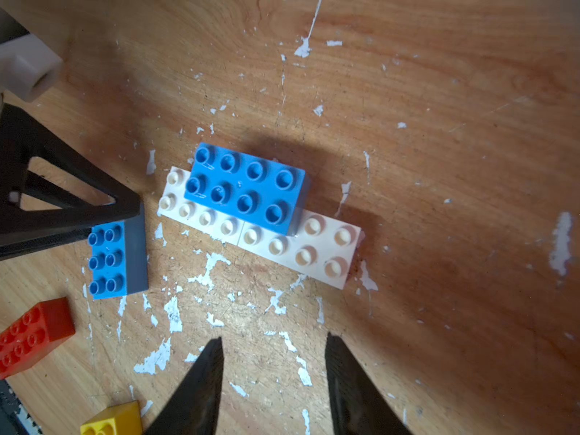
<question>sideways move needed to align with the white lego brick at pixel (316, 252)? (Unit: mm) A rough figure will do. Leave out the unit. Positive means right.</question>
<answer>22</answer>
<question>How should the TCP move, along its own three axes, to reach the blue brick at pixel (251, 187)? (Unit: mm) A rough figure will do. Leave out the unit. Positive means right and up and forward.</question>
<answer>-14, 41, 60</answer>
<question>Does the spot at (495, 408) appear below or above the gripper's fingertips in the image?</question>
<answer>below</answer>
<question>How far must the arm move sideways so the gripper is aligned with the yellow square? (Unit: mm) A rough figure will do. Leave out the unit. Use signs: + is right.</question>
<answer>-107</answer>
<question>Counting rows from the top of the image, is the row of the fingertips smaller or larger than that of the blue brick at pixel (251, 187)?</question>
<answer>larger</answer>
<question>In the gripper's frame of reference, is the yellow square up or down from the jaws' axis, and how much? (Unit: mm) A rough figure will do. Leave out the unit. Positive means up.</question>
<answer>-103</answer>
